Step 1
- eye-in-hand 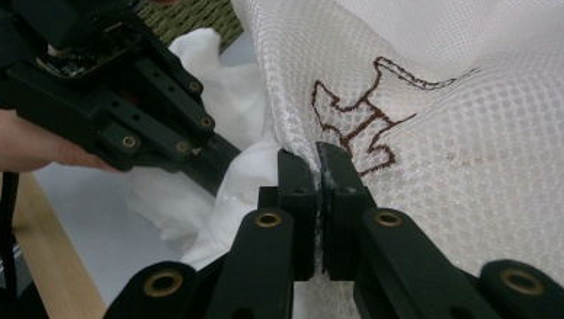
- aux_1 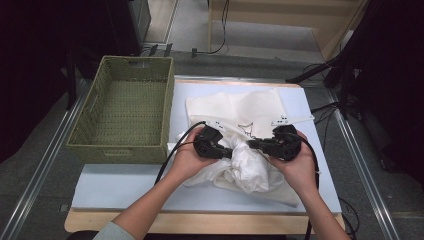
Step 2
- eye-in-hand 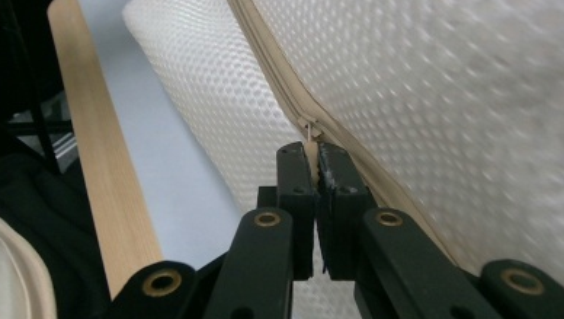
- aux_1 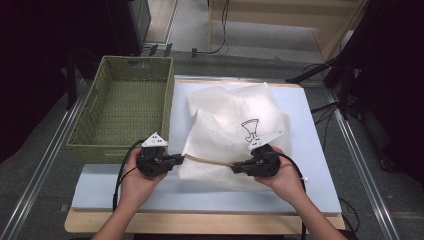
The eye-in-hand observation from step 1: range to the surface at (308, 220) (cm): 8
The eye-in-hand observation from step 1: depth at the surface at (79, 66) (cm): 13
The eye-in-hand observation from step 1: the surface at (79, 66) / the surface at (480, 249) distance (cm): 18
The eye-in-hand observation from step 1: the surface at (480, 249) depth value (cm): 12
